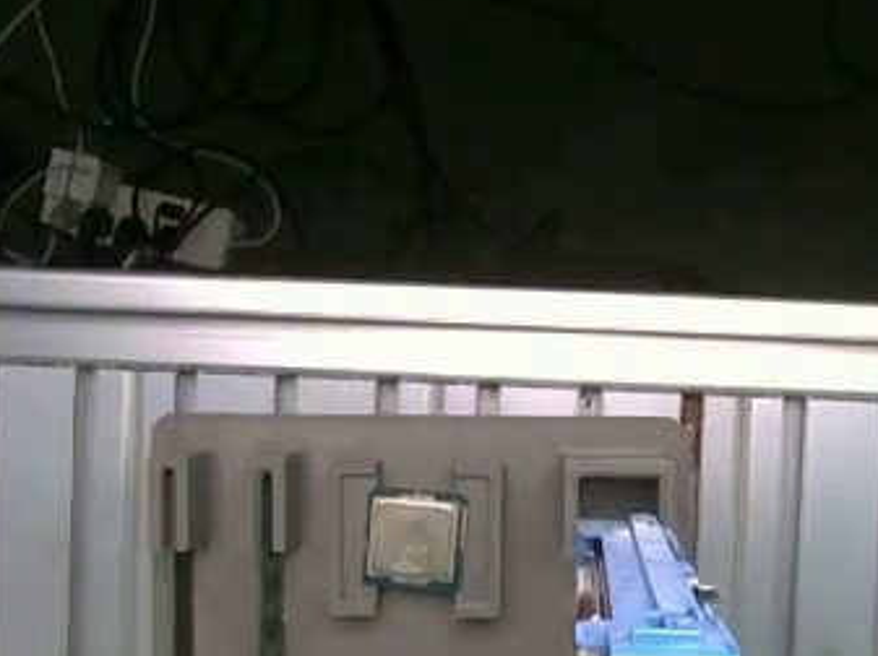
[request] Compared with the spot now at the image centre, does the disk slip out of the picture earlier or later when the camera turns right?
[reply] later
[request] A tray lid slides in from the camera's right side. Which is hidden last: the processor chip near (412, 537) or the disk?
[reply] the processor chip
